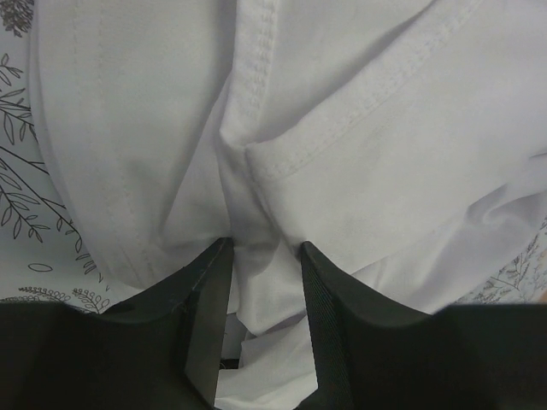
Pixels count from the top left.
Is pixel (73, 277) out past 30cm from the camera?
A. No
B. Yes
A. No
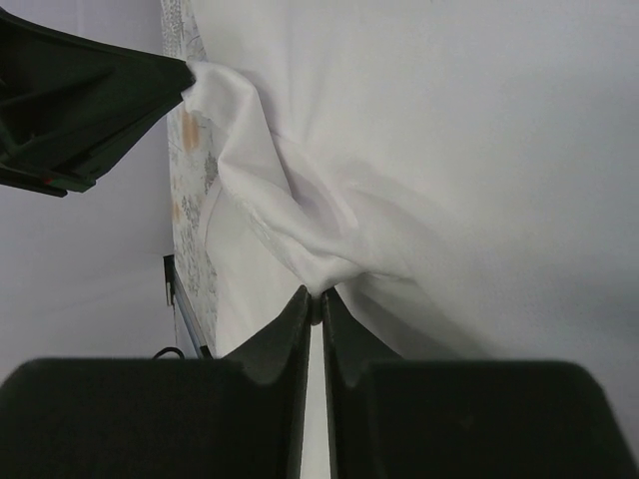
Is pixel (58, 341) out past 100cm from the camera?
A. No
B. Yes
A. No
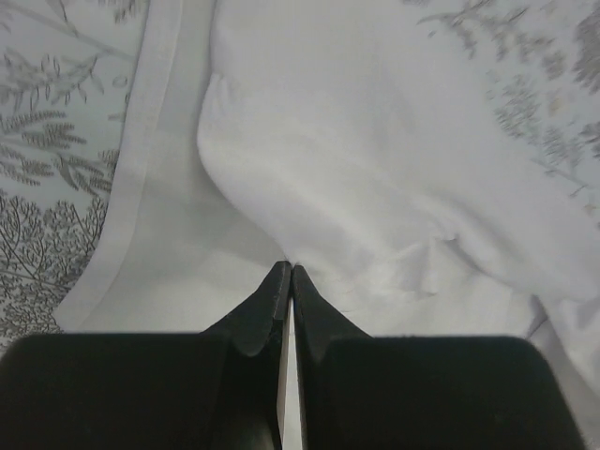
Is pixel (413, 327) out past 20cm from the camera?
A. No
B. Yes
B. Yes
